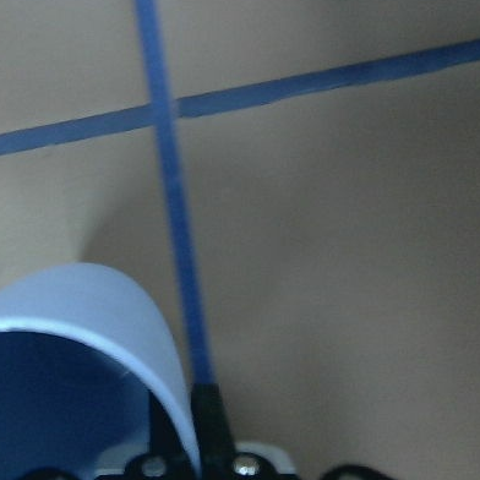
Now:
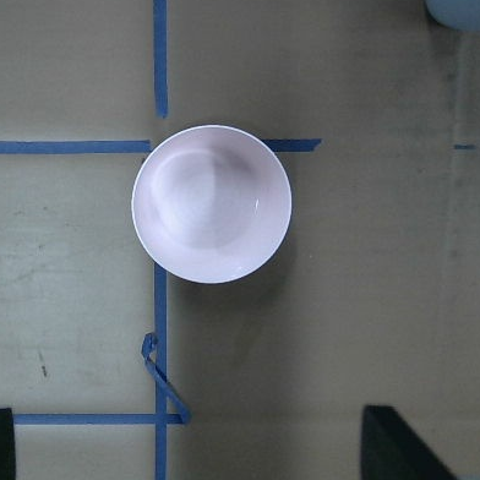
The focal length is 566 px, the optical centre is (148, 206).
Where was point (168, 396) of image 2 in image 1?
out of view
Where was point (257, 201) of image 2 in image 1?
out of view
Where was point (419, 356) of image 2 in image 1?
out of view
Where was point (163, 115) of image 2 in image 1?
out of view
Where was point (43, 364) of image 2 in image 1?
out of view
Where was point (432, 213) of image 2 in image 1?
out of view
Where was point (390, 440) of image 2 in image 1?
on the gripper
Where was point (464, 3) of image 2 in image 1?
out of view
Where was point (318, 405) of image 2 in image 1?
out of view
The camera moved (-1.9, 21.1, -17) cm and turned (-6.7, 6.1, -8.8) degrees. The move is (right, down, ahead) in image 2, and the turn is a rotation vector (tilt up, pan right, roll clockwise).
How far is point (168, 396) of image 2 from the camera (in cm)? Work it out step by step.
In image 1: out of view, so can't triangulate
Depth by eye: about 49.4 cm
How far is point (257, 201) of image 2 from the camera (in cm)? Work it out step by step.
In image 1: out of view, so can't triangulate
Depth by eye: about 45.3 cm
